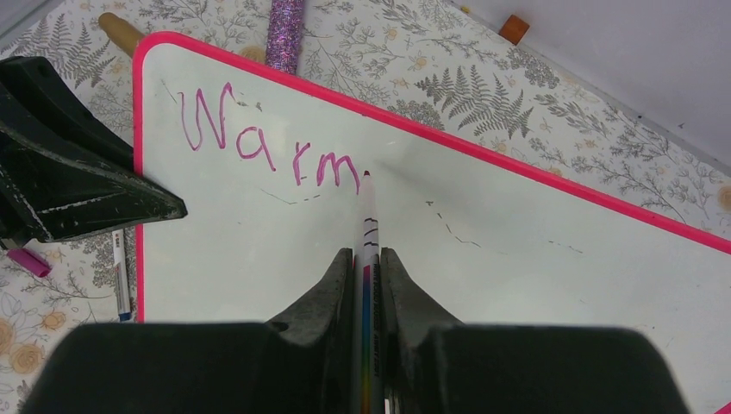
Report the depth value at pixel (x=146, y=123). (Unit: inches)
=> ~8.9 inches
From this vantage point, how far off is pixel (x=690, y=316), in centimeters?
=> ~20.5 centimeters
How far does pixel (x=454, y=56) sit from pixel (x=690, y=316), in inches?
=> ~15.8 inches
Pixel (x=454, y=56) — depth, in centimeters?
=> ~49.9 centimeters
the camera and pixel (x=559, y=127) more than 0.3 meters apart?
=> yes
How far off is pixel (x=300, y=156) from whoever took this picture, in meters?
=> ~0.218 meters
